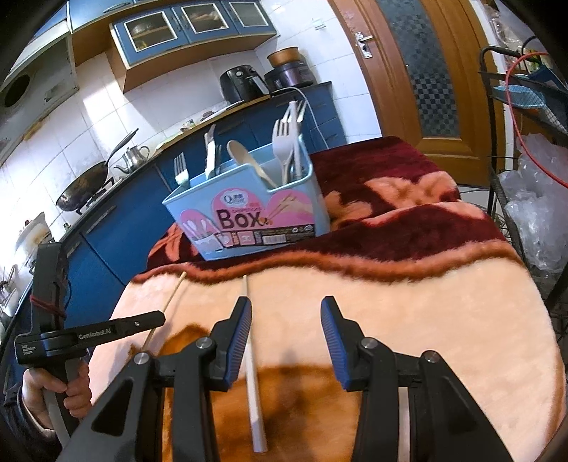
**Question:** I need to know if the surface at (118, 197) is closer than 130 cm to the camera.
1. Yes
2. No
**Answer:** 1

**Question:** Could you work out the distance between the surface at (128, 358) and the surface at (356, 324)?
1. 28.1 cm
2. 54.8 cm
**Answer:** 1

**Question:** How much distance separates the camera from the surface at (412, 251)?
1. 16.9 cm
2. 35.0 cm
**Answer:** 1

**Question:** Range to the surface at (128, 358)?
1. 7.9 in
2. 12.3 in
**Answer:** 1

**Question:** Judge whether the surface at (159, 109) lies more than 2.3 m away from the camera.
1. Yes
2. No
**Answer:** 2

